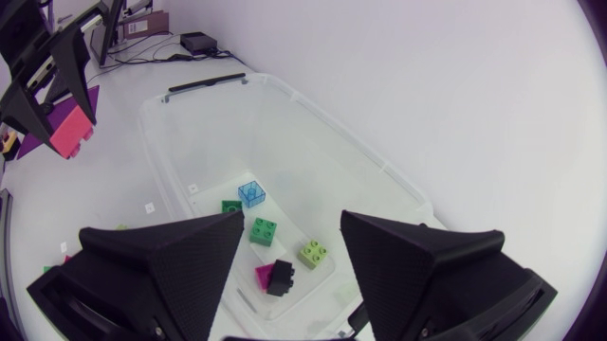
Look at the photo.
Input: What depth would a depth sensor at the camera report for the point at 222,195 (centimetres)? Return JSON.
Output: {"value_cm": 34.0}
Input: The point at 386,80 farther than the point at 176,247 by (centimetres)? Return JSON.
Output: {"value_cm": 37.4}
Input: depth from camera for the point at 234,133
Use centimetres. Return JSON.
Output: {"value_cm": 31.5}
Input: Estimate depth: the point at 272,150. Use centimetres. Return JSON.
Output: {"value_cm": 32.3}
